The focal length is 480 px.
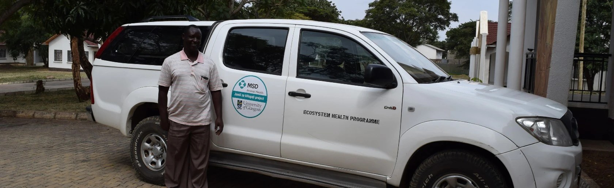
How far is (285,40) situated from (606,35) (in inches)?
983

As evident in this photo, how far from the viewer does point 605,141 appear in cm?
775

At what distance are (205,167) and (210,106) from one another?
606mm

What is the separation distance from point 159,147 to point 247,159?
1.09 m

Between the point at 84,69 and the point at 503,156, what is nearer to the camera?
the point at 503,156

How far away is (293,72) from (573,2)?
4.38 m

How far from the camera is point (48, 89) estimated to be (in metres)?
20.0

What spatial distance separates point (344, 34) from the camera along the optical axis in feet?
14.4

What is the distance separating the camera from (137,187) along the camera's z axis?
17.2 ft

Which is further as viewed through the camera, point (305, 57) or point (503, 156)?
point (305, 57)

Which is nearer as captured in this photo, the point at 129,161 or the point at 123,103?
the point at 123,103

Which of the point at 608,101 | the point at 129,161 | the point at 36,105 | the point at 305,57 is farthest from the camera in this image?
the point at 36,105

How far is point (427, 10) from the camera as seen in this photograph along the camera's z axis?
55469 millimetres

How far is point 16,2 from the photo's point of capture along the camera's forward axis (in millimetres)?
12039

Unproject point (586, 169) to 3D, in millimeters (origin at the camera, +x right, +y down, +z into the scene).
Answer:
(3543, 956, 6133)

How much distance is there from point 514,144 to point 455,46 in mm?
57612

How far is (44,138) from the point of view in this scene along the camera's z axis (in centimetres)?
807

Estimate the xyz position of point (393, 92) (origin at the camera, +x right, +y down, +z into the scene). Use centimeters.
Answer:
(71, -1, 400)

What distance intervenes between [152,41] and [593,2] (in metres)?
25.1

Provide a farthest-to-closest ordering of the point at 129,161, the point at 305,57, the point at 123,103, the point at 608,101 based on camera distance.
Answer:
the point at 608,101, the point at 129,161, the point at 123,103, the point at 305,57

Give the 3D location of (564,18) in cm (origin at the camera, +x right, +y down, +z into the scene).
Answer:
(353, -103, 664)

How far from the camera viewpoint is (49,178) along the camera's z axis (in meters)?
5.54

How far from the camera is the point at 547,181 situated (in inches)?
139
